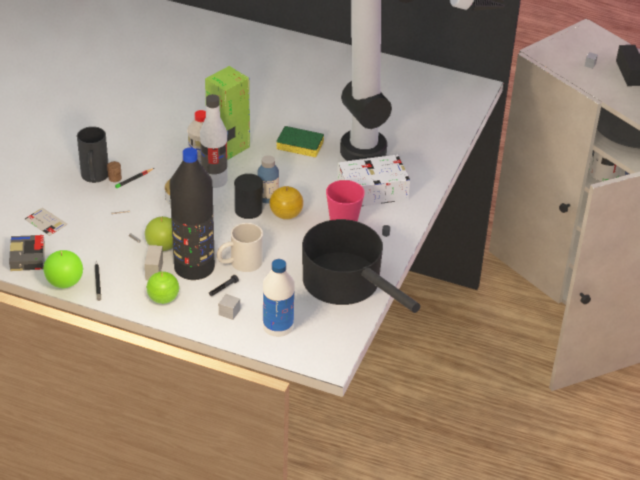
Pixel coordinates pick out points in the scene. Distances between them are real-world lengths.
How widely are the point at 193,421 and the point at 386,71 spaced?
1.42 metres

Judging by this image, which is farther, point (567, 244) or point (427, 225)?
point (567, 244)

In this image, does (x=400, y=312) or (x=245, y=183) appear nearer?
(x=245, y=183)

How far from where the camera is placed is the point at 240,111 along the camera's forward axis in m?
3.21

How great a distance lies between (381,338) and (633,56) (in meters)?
1.02

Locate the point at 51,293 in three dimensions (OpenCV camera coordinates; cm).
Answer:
(-56.3, 11.2, 290.6)

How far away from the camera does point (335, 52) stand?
3619 millimetres

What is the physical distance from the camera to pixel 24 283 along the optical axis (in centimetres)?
292.6

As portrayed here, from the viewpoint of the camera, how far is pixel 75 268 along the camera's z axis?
9.451ft

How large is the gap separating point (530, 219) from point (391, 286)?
1.23 metres

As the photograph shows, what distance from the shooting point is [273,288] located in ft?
9.02

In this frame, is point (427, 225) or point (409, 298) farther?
point (427, 225)

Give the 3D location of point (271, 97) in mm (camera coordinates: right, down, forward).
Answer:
(-121, -356, 3459)

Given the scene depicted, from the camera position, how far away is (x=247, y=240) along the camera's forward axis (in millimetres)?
3000

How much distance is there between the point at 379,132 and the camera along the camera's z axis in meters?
3.31

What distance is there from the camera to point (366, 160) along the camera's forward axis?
317.9 centimetres

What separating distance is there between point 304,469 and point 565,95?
3.856 feet
